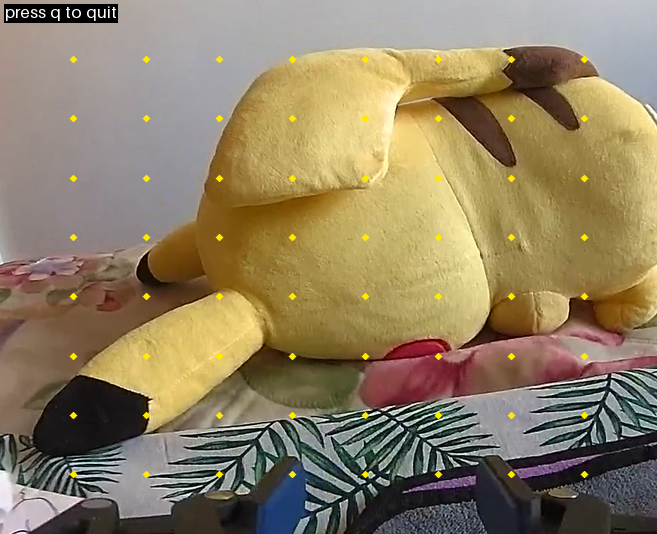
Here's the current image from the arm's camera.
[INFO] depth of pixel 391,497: 223 mm
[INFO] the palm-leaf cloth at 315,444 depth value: 273 mm
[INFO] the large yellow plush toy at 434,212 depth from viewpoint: 357 mm
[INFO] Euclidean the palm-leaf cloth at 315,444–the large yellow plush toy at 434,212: 169 mm
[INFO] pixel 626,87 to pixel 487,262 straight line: 1184 mm
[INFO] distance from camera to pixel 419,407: 287 mm
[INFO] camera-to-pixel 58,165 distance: 1381 mm
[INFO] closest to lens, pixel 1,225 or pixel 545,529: pixel 545,529
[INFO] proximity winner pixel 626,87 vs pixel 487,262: pixel 487,262
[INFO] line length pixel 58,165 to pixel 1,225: 280 mm
